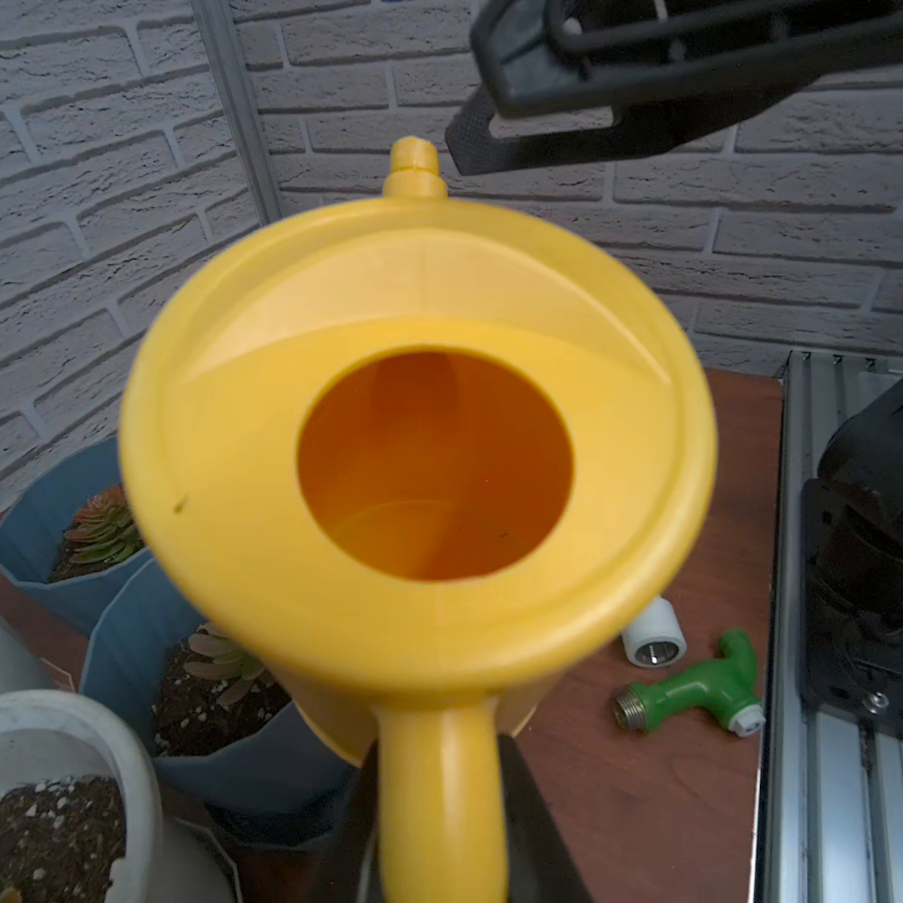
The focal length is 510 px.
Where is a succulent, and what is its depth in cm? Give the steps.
Location: (228, 663)
Edges: (192, 635), (247, 691)
Apparent size = sqrt((247 - 192)**2 + (691 - 635)**2) = 78 px
Physical size ~ 4.4 cm
Distance = focal length * physical size / apparent size = 510 * 4.4 / 78 = 28.8 cm
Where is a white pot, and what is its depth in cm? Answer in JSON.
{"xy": [32, 735], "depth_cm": 22.1}
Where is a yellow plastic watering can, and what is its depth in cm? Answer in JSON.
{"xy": [444, 336], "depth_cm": 8.6}
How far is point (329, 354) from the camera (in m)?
0.084
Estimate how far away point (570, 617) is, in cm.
6.1
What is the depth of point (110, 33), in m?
0.570
